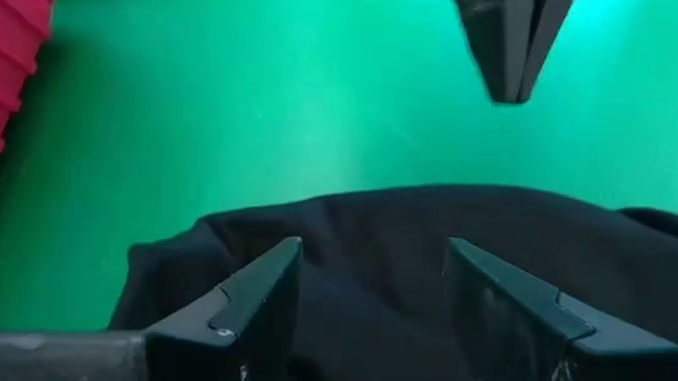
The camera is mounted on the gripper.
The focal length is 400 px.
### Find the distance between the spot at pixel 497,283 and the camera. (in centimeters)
7.6 cm.

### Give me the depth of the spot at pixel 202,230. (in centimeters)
23.2 cm.

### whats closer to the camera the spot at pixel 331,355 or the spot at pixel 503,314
The spot at pixel 503,314.

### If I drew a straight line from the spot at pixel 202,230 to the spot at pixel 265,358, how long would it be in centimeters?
17.4 cm.

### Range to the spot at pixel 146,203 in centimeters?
27.2 cm.

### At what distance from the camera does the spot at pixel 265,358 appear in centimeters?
7.1 cm.

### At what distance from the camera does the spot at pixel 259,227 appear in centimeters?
22.5 cm.

